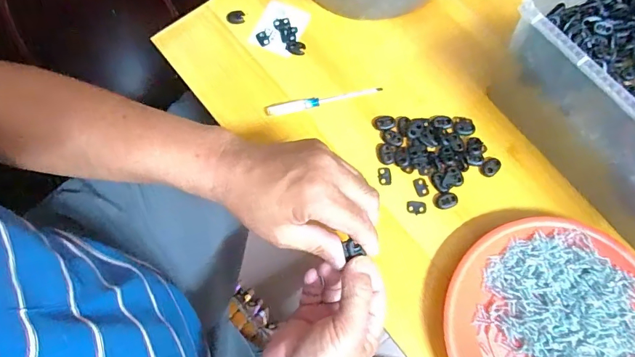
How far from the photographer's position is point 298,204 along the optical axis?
0.976ft

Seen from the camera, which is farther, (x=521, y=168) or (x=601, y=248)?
(x=521, y=168)

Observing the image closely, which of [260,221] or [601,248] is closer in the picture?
[260,221]

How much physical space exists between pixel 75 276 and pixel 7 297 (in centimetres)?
6.1

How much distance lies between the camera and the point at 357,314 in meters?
0.312

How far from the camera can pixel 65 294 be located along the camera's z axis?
0.273 m

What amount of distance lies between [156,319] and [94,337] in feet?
0.239

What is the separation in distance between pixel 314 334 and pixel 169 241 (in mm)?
249

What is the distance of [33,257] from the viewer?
261 millimetres

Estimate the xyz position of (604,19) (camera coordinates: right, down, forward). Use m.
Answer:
(0.303, -0.167, 0.449)

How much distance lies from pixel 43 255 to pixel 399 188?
30.0 cm

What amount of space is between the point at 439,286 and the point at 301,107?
222mm

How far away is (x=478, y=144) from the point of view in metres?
0.431

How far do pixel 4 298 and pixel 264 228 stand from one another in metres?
0.158

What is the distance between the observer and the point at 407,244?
40.8 centimetres

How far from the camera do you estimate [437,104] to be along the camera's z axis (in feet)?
1.474

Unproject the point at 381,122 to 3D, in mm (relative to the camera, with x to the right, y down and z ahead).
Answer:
(67, -58, 441)

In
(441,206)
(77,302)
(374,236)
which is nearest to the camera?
(77,302)

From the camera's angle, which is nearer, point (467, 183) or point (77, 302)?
point (77, 302)

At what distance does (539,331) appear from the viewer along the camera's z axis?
378 mm

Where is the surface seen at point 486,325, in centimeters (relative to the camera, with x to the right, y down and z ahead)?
(15.3, 13.3, 38.6)

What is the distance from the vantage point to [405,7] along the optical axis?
462 millimetres

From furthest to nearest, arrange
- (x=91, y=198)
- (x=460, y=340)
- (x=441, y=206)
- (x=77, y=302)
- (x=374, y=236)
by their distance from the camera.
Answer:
(x=91, y=198) → (x=441, y=206) → (x=460, y=340) → (x=374, y=236) → (x=77, y=302)
